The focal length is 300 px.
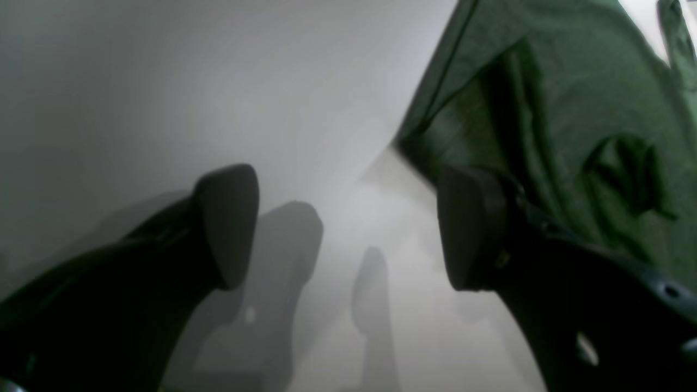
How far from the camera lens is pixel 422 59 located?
0.22 m

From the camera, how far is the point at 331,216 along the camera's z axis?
0.17 meters

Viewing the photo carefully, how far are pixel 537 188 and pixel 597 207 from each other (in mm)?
82

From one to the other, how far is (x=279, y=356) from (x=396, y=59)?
199mm

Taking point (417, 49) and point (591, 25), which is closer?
point (417, 49)

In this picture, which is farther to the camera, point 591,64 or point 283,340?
point 591,64

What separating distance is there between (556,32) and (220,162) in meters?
0.33

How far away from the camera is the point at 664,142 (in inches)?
13.22

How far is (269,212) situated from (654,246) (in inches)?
14.94

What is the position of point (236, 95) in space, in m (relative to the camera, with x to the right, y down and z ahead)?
(-0.065, -0.057, 0.163)

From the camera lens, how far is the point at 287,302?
156 mm

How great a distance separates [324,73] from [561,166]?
0.733 feet

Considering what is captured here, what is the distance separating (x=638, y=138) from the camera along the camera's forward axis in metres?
0.28

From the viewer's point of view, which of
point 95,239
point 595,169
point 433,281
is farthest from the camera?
point 595,169

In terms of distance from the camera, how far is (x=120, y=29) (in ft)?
0.48

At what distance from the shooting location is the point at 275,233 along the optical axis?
0.16m

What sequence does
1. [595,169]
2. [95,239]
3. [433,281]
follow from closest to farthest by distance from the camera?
[95,239] < [433,281] < [595,169]

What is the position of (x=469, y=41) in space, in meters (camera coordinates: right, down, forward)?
(0.093, -0.126, 0.236)

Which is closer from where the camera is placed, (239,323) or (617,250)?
(239,323)

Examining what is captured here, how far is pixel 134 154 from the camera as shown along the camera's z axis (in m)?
0.14

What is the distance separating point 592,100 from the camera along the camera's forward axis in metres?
0.29

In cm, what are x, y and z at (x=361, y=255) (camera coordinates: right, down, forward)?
(0.5, 3.4, 17.6)

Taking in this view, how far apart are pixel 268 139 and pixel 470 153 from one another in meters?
0.14
